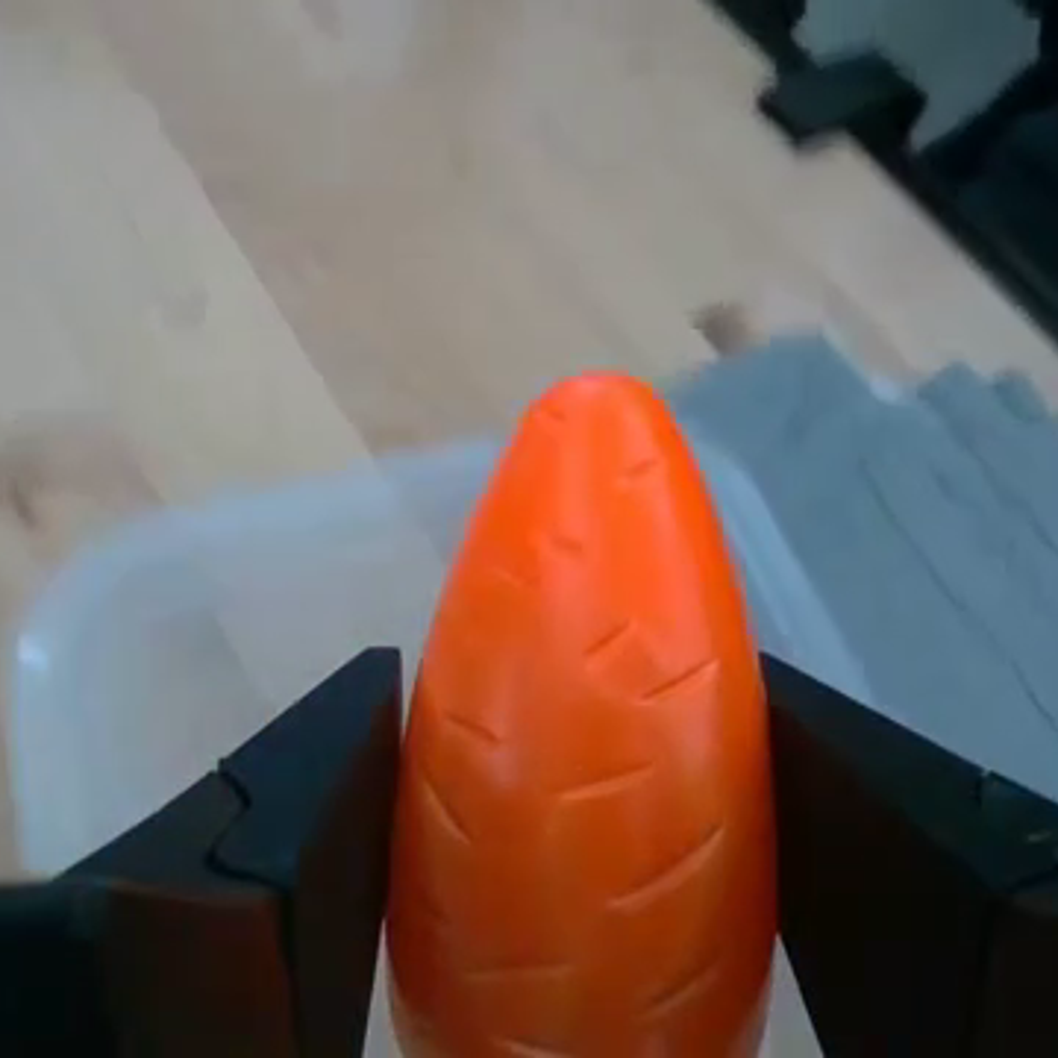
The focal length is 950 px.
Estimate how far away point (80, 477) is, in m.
0.208
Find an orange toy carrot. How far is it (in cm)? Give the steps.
Position in the image: (580, 706)
Opposite edges: (409, 715), (768, 715)
Span in the image = 768 - 409 = 359 px
True span ~ 3.4 cm
Depth = focal length * true span / span in the image = 950 * 3.4 / 359 = 9.0 cm
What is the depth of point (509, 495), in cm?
9.5
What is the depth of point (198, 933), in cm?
4.7
